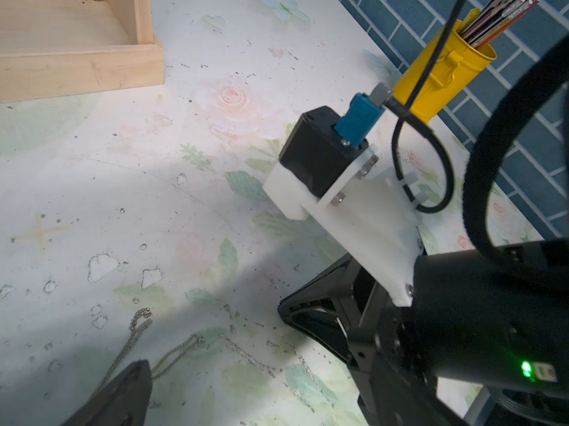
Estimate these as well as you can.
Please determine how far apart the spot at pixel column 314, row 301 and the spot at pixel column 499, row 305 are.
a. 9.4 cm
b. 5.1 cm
a.

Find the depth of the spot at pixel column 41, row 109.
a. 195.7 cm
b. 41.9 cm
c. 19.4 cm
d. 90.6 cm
c.

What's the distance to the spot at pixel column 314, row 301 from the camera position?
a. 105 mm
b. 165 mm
b.

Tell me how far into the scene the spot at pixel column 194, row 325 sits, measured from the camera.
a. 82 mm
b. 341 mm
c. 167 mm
c.

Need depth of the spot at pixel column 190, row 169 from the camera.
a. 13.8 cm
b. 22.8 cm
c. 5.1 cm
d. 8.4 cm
b.

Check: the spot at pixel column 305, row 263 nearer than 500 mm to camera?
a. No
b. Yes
b.

